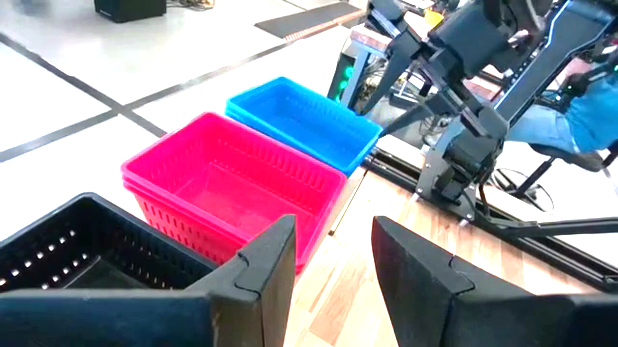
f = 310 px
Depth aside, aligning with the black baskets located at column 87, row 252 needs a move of 17.6 cm left and 7.6 cm down.
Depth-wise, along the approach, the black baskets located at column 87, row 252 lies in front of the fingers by 9.9 cm.
